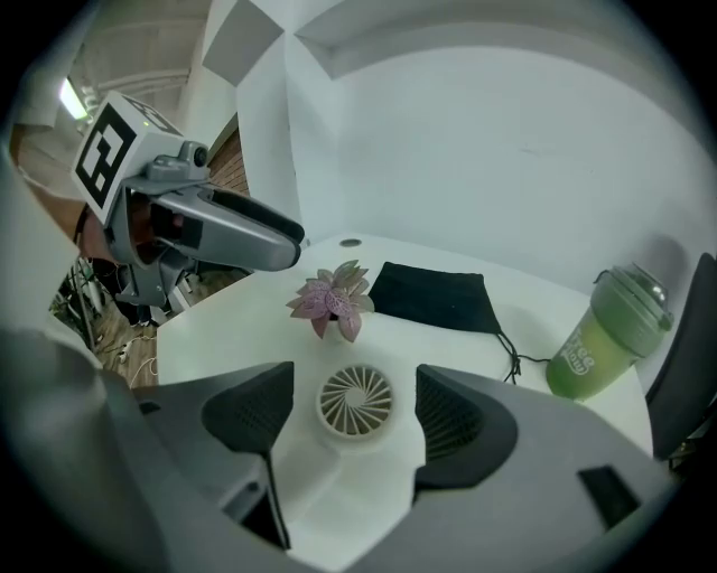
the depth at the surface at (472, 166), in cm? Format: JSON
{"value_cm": 33.6}
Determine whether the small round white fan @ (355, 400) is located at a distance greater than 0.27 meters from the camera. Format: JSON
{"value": false}
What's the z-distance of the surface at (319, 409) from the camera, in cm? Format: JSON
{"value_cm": 10.2}
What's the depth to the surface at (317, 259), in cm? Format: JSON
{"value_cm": 42.0}
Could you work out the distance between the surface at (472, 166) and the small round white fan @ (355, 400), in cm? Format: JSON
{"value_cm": 53.6}
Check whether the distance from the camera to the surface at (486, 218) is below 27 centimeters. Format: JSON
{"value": false}
